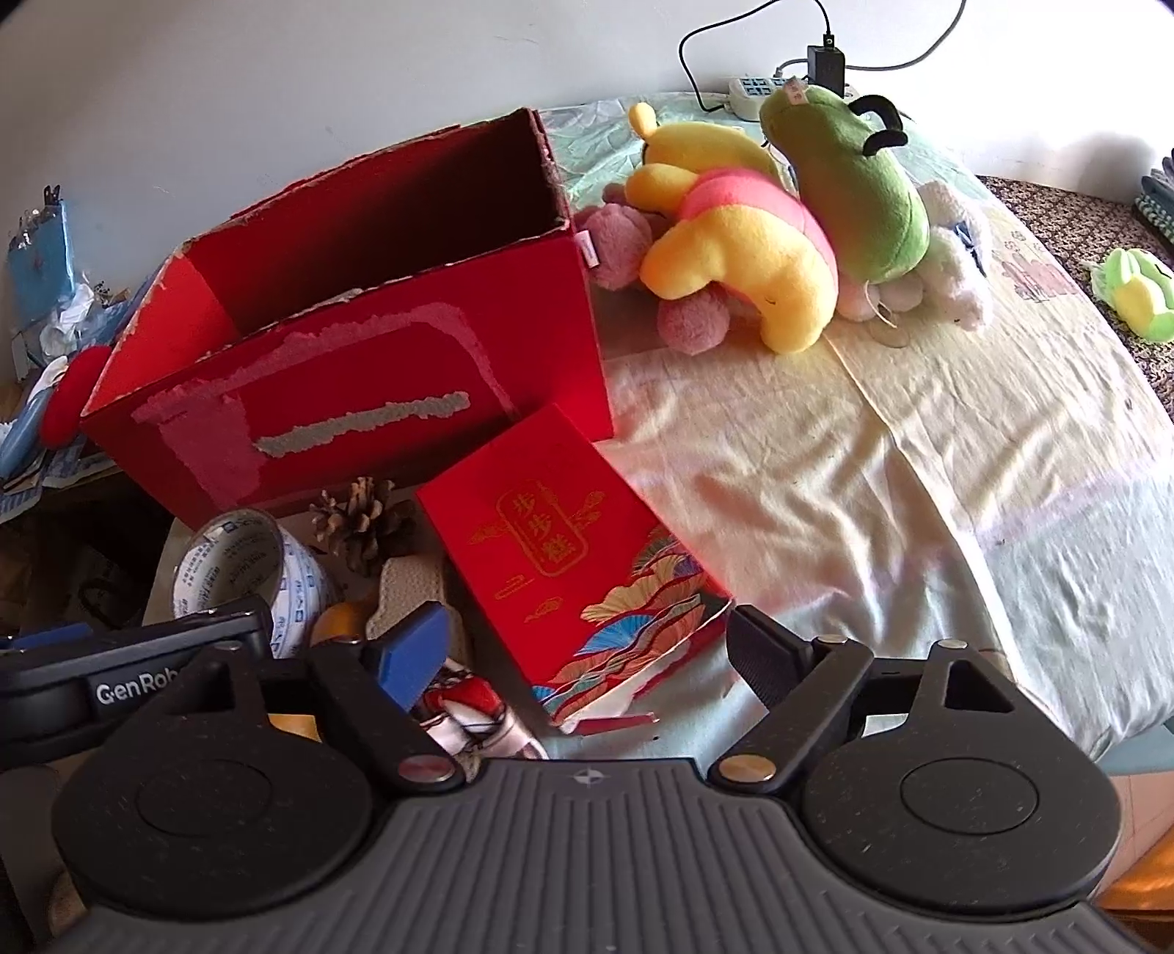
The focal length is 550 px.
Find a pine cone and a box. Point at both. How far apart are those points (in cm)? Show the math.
Pine cone: at (368, 528), depth ≈ 24.0 cm
Box: at (588, 591), depth ≈ 18.4 cm
Offset across the image ≈ 10.4 cm
Depth offset = 24.0 − 18.4 = 5.6 cm
Straight-line distance = √(offset across the image² + depth offset²) = √(10.4² + 5.6²) = 11.8 cm
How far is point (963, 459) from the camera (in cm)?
25.0
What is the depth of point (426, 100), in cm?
58.4
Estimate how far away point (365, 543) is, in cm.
23.9
